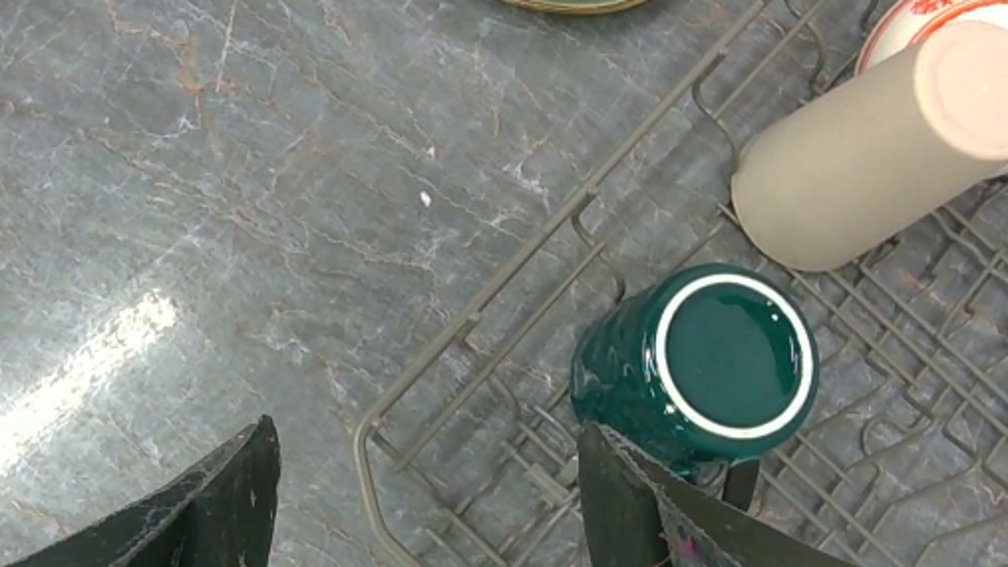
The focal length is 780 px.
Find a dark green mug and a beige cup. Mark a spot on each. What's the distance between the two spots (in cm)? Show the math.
Dark green mug: at (700, 369), depth ≈ 31.5 cm
Beige cup: at (875, 154), depth ≈ 33.3 cm
Difference across the image ≈ 12.4 cm
Depth difference = 33.3 - 31.5 = 1.8 cm
Distance = √(difference across the image² + depth difference²) = √(12.4² + 1.8²) = 12.5 cm
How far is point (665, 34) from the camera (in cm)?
45.1
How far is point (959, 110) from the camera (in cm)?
30.5
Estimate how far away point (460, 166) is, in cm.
41.8
